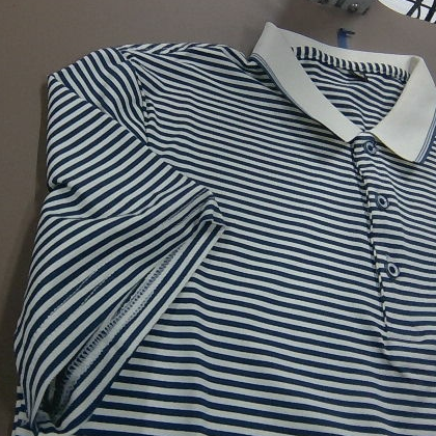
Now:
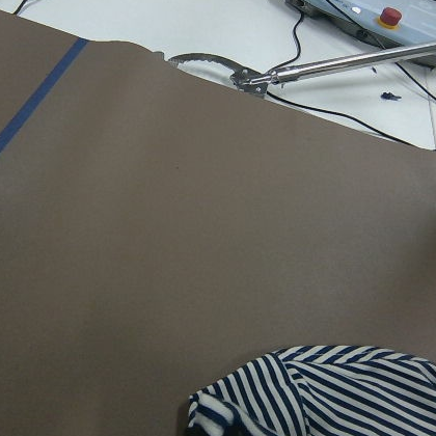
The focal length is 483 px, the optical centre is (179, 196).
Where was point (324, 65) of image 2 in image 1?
out of view
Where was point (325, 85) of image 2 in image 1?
out of view
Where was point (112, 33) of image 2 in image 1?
out of view
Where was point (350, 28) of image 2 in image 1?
out of view
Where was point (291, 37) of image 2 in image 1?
out of view
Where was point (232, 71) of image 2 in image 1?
out of view
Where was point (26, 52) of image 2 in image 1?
out of view
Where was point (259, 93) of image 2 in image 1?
out of view
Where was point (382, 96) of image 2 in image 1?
out of view
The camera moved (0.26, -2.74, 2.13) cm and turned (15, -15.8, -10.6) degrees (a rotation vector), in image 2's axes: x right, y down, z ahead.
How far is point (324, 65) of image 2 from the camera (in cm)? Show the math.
Same point in image 1: out of view, so can't triangulate
Depth ≈ 61.3 cm
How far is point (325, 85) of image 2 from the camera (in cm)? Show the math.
Same point in image 1: out of view, so can't triangulate
Depth ≈ 65.7 cm
